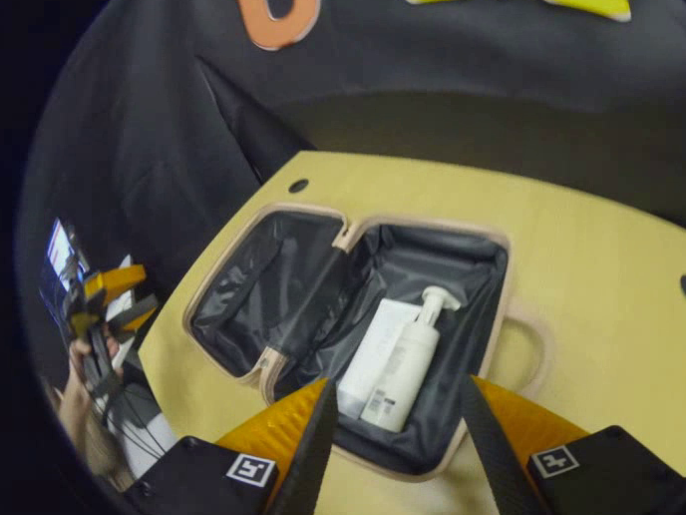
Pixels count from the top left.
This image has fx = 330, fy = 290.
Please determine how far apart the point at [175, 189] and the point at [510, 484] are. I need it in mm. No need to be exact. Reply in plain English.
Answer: Approximately 902 mm.
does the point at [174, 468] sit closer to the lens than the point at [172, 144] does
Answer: yes
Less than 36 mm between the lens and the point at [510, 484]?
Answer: no
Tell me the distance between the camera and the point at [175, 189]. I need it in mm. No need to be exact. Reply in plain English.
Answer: Roughly 766 mm from the viewpoint.
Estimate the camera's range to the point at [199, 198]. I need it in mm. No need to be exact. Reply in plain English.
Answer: Depth: 793 mm.
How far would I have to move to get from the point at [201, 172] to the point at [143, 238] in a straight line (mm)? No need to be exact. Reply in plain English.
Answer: Estimated: 374 mm.
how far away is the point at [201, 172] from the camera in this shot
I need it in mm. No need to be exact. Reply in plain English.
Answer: Depth: 730 mm.
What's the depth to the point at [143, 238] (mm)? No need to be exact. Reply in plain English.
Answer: About 902 mm from the camera.
